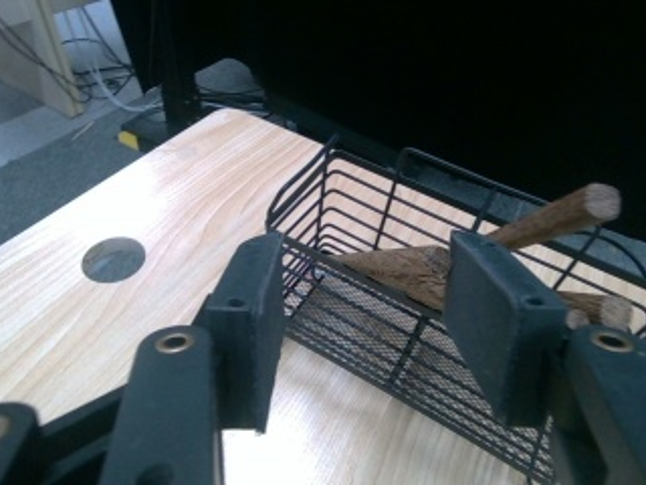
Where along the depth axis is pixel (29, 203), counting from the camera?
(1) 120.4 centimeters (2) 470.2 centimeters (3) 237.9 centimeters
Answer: (1)
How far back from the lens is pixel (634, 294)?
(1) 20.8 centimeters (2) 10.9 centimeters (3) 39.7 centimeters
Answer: (3)
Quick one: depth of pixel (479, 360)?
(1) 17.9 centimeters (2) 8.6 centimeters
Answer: (2)
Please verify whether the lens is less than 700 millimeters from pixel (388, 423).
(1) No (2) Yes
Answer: (2)
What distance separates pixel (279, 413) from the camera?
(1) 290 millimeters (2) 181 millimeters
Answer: (1)
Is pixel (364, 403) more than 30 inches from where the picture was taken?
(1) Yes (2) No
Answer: (2)
